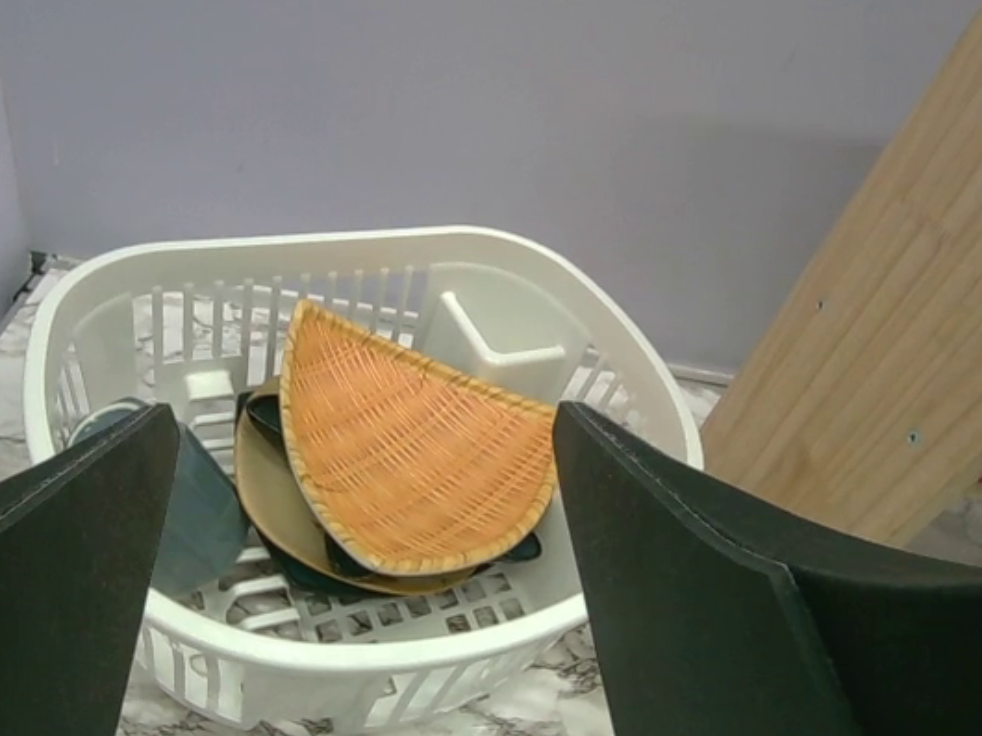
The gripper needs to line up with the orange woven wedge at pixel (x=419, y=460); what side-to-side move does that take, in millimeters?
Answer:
It comes to 25mm right.
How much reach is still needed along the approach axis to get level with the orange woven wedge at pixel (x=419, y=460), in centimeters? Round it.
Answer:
Roughly 18cm ahead of the tips.
